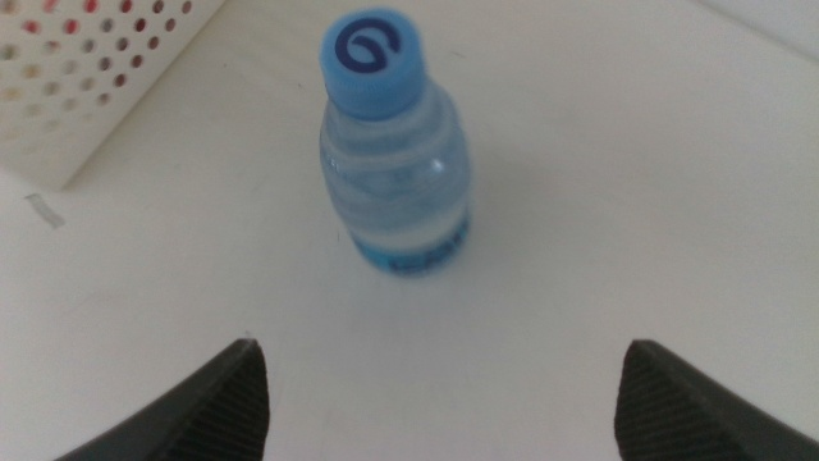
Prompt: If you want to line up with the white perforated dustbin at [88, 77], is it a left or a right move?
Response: left

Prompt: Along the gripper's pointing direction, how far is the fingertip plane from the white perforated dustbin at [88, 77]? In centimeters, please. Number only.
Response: 23.2

